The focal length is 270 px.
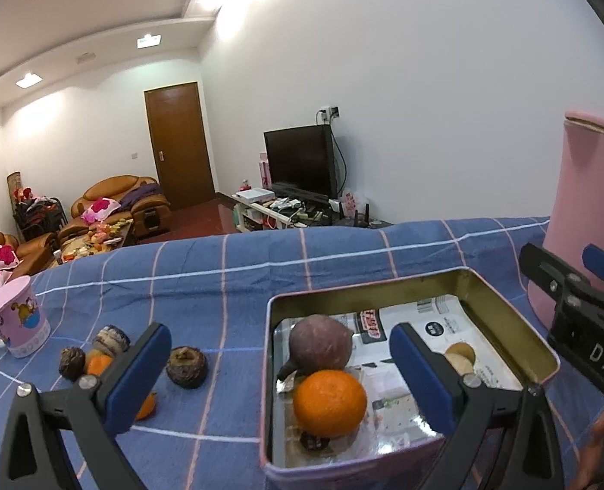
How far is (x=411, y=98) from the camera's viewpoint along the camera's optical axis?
102.6 centimetres

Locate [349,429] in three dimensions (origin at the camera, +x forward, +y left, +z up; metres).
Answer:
(0.129, -0.031, -0.111)

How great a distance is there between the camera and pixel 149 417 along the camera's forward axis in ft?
0.484

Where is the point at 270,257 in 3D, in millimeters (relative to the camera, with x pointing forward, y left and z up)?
(279, 33, -14)

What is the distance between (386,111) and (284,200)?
0.976 m

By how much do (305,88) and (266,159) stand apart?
74.8cm

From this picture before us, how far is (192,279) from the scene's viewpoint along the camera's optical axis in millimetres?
271

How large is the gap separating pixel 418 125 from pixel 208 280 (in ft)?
3.868

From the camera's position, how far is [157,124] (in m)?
3.383

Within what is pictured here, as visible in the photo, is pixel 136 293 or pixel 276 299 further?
pixel 136 293

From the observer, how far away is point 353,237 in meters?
0.287

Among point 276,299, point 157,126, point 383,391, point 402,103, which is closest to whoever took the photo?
point 383,391

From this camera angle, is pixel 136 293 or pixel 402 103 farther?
pixel 402 103

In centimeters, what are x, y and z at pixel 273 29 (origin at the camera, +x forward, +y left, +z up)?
(165.5, 19.2, 180.3)

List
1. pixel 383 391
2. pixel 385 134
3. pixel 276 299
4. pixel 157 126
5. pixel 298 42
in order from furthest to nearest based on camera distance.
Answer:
pixel 157 126, pixel 298 42, pixel 385 134, pixel 276 299, pixel 383 391

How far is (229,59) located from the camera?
8.164ft

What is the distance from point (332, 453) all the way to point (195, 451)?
0.301 ft

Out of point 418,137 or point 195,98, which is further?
point 195,98

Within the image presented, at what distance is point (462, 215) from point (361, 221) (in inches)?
19.84

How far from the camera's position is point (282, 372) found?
0.587 ft

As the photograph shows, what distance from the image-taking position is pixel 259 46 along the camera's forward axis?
6.241 ft

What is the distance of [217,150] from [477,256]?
13.309 feet

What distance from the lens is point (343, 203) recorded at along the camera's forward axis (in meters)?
1.429
